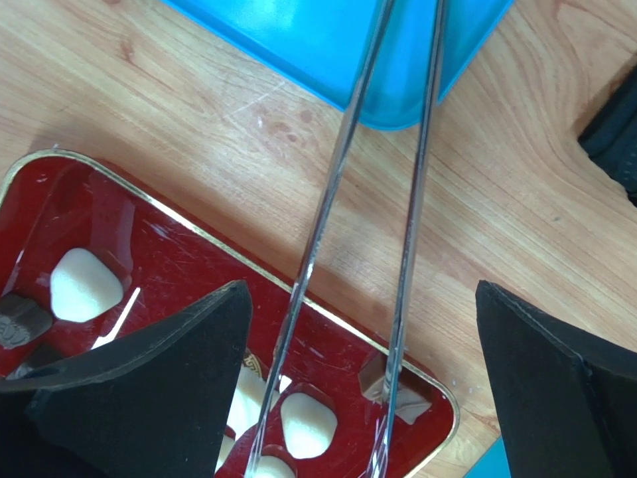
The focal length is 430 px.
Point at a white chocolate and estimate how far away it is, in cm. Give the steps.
Location: (87, 293)
Edges: (54, 315), (105, 265)
Apparent size = √((105 - 54)² + (315 - 265)²) = 71 px
Real size ≈ 3.3 cm
Distance = focal length · real size / apparent size = 430 · 3.3 / 71 = 20.0 cm
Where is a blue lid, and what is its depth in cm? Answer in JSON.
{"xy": [305, 35], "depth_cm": 16.8}
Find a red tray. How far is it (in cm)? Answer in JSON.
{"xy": [72, 204], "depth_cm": 20.0}
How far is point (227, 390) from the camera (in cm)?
12.1
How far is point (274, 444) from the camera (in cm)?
25.4
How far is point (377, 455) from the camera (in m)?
0.248
